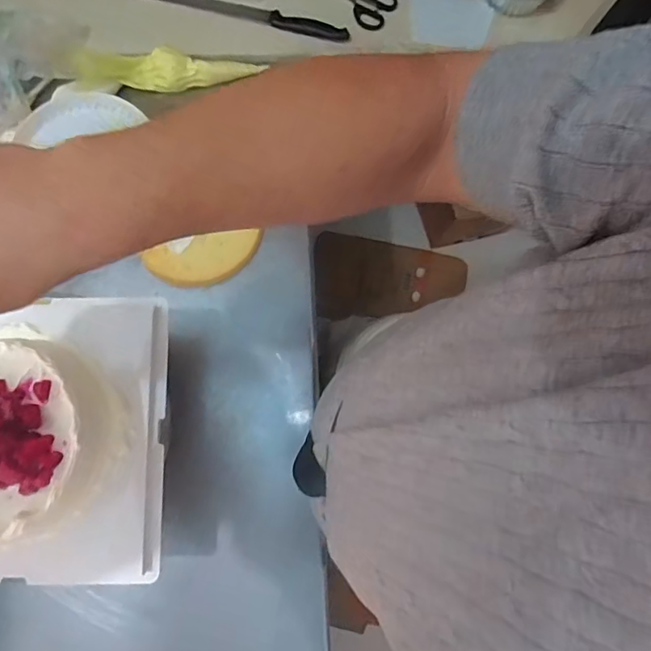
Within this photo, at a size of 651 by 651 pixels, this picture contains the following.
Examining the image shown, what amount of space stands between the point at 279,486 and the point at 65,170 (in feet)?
1.759

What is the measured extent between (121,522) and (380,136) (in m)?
0.446

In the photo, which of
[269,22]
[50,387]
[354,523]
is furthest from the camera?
[269,22]

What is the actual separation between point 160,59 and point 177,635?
2.550 ft

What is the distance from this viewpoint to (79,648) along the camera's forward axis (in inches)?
23.79

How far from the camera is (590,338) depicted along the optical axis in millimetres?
220

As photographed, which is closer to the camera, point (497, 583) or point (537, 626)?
point (537, 626)

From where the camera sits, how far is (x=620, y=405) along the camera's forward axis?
0.201 meters

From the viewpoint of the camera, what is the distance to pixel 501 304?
0.903 feet

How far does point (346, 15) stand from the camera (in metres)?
0.766

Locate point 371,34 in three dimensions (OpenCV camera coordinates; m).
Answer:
(0.070, -0.461, 0.767)

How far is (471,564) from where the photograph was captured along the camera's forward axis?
0.257m

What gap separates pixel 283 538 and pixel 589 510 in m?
0.491

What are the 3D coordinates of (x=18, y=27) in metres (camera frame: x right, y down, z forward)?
(-0.405, -0.394, 0.599)

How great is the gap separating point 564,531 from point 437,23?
80.8cm

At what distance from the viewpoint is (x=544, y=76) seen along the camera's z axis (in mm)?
231

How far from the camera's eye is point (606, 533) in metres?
0.204

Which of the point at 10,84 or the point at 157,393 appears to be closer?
the point at 157,393

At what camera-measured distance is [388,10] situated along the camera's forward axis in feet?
2.541

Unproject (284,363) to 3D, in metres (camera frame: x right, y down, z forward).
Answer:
(-0.059, 0.052, 0.680)

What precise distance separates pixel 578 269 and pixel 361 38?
2.256 feet

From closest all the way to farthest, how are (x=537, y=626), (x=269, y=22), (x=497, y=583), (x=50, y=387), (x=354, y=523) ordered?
(x=537, y=626) < (x=497, y=583) < (x=354, y=523) < (x=50, y=387) < (x=269, y=22)

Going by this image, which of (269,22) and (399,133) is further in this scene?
(269,22)
